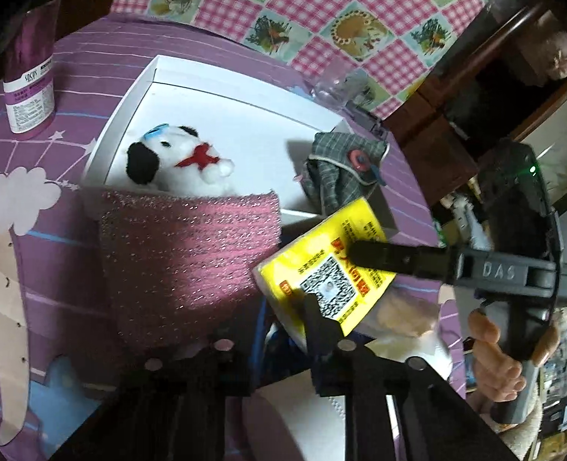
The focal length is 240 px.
- Report the depth value at point (223, 321). (in cm) Use a full sentence.
- From the viewpoint of this photo, point (223, 321) is 11.6 cm away.
- What is the depth value of point (483, 237) (cm)? Tell me briefly.
- The camera sees point (483, 237) at a depth of 94.7 cm.
- Along the viewing direction, how far away is point (464, 254) (cm)? Tell me briefly.
- By my estimate, point (464, 254) is 8.5 cm from the camera.
- camera distance: point (139, 120) less than point (209, 393)?
- no
- From this vantage point, how far off is point (183, 85) (cm)? Use a full sentence.
- From where the picture was taken, point (183, 85) is about 22.0 cm away.
- i need the depth for point (314, 210)
(in cm) Tell me briefly.
- Point (314, 210) appears at a camera distance of 22.5 cm.
